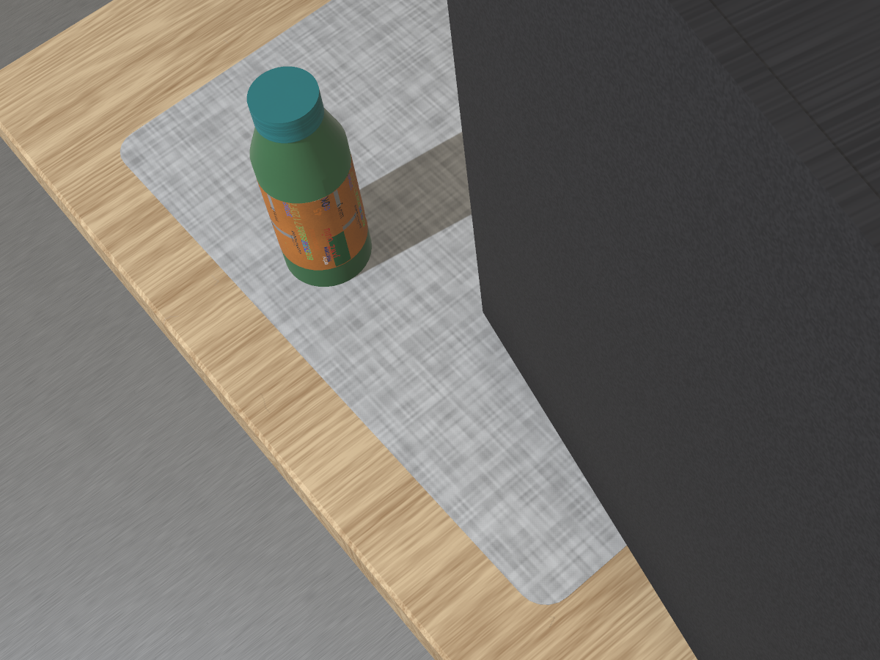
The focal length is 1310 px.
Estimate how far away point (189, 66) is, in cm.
70.2
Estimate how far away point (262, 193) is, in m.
0.576
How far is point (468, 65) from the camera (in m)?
0.445
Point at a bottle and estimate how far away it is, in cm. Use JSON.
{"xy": [307, 179], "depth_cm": 55.3}
